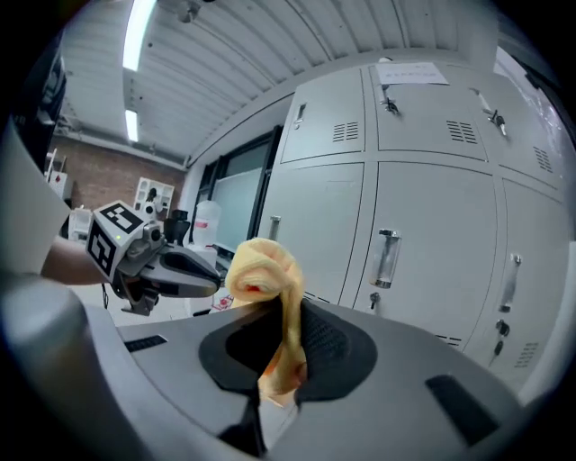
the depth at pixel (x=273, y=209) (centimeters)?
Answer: 41.0
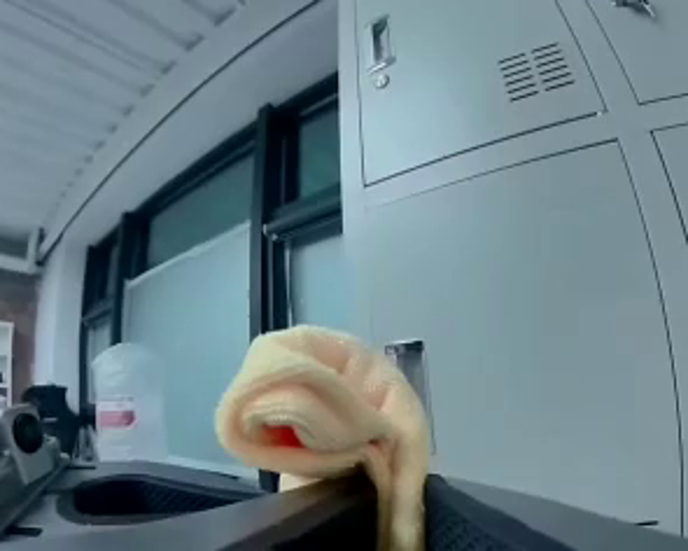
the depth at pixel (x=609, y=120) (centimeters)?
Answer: 25.2
